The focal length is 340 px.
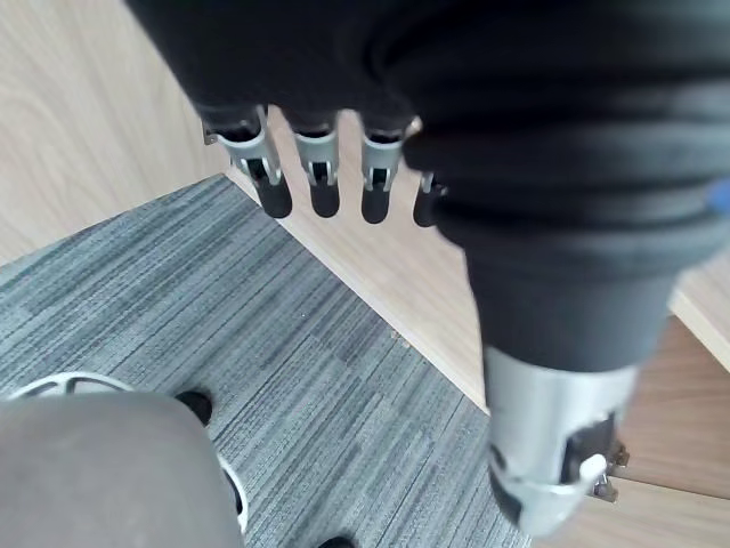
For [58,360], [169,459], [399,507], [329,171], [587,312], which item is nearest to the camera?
[587,312]

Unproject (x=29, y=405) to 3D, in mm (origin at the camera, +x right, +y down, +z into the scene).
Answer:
(-113, 40, 111)

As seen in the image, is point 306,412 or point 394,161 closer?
point 394,161

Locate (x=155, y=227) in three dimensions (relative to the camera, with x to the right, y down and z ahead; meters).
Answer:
(-0.361, -0.092, 0.568)

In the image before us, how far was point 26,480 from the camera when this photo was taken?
92 millimetres

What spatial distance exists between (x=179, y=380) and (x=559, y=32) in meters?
0.612

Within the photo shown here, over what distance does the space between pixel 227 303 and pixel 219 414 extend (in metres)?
0.177

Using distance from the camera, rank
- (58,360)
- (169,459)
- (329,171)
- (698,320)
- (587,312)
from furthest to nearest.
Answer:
(58,360), (698,320), (329,171), (169,459), (587,312)

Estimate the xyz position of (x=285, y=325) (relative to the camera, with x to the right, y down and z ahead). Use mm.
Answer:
(-156, 75, 606)

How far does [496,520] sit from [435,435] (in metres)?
0.201

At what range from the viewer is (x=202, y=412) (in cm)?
51.8

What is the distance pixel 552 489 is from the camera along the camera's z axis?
6.0 centimetres

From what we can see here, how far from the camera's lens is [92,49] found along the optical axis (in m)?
0.285

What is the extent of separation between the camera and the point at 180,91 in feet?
1.277

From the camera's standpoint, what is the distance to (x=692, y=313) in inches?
11.77

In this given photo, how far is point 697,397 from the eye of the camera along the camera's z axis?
0.360 meters

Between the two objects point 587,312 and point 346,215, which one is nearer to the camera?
point 587,312

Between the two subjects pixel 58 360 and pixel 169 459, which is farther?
pixel 58 360

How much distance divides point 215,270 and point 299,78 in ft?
1.921

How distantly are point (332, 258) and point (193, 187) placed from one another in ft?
0.893

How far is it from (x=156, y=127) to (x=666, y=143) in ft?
1.649

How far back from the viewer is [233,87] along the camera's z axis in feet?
0.202

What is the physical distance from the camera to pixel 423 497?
0.618 metres
